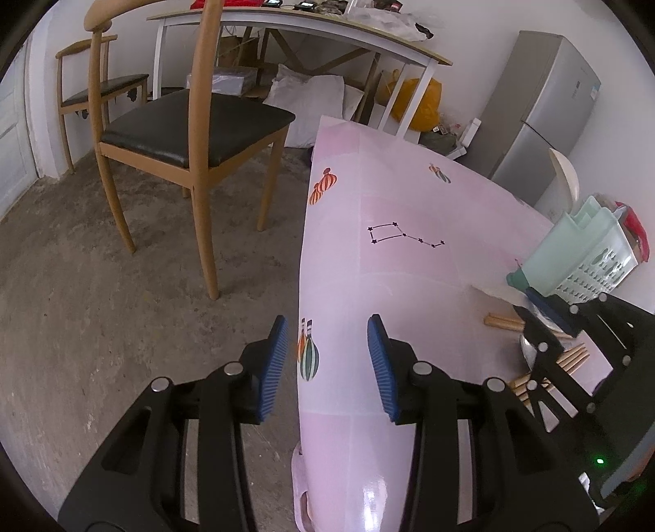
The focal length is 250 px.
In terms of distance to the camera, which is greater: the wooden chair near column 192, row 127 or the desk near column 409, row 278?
The wooden chair

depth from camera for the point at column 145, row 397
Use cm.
5.4 cm

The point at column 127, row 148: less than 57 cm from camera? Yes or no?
Yes

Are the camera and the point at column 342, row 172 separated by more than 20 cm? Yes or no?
Yes

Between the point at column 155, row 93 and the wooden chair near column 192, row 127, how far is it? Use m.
0.934 m

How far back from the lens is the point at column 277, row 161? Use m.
0.656 m

